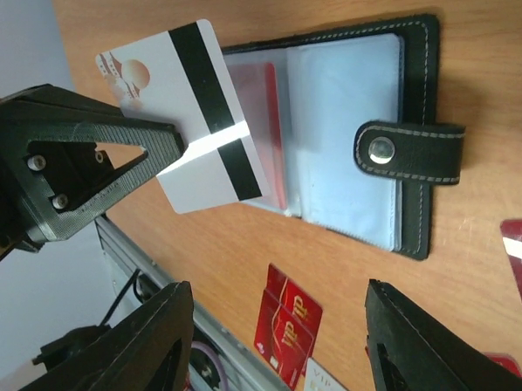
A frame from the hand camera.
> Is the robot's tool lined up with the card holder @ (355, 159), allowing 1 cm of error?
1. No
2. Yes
1. No
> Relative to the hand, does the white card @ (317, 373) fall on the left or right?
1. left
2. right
2. right
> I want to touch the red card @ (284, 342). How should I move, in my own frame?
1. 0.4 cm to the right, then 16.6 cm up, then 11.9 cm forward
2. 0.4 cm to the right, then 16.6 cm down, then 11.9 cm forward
2. 0.4 cm to the right, then 16.6 cm down, then 11.9 cm forward
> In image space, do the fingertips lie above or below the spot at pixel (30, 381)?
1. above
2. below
1. above
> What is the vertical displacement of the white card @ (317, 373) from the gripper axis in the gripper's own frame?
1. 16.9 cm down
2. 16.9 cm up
1. 16.9 cm down
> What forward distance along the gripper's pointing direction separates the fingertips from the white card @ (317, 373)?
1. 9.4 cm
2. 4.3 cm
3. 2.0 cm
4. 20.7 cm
1. 9.4 cm
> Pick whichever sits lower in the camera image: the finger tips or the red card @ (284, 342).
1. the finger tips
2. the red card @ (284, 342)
2. the red card @ (284, 342)
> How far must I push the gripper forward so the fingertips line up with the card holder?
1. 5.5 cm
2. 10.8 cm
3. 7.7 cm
1. 5.5 cm
